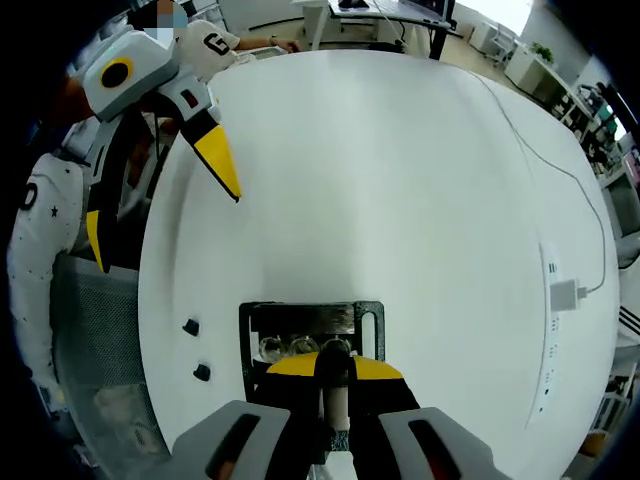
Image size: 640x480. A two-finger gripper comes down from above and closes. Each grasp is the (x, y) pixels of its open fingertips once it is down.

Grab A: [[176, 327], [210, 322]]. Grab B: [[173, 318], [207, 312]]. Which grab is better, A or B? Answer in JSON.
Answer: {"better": "A", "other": "slips"}

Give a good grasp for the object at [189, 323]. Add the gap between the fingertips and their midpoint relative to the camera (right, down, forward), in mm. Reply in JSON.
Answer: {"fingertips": [[175, 322], [212, 334]], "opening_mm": 57, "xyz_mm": [-151, 83, 188]}

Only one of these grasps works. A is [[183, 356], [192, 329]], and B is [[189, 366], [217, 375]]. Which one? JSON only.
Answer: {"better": "B", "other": "misses"}

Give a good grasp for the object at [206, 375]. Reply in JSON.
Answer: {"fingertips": [[200, 382], [207, 359]]}

